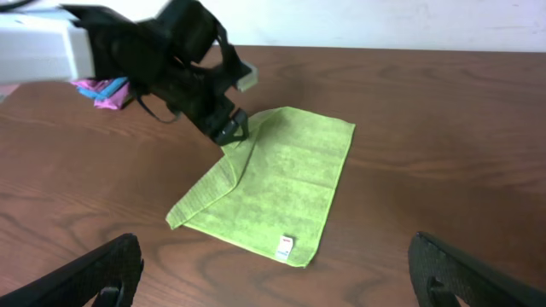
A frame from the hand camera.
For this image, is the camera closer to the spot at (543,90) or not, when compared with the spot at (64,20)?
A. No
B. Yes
A
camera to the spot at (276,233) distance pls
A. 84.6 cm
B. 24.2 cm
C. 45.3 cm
C
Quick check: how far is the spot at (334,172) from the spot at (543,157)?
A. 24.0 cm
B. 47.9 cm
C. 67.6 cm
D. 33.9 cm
D
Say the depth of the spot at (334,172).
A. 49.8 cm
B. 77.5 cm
A
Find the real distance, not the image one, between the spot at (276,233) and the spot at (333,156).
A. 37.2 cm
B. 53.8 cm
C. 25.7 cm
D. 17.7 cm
D
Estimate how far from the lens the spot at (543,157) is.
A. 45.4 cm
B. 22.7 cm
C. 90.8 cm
A
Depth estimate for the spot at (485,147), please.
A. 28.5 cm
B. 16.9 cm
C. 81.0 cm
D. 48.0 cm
D
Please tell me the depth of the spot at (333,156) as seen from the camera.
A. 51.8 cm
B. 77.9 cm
A
